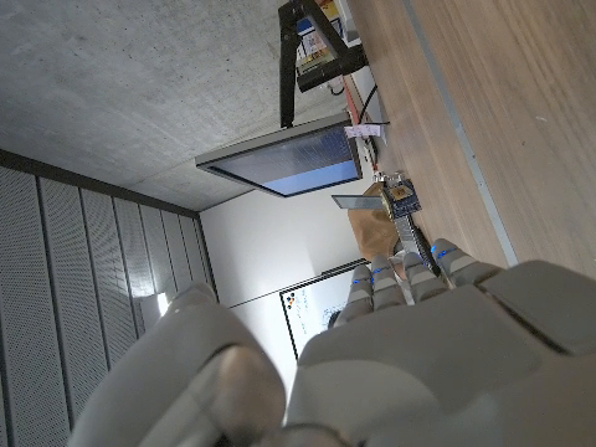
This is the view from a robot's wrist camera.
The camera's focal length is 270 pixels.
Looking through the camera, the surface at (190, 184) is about 215.5 centimetres away.
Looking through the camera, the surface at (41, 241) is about 142.0 centimetres away.
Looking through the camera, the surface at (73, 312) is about 141.0 centimetres away.
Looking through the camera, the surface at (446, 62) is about 24.6 centimetres away.
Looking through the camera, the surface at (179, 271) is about 212.4 centimetres away.
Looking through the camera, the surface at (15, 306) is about 123.6 centimetres away.
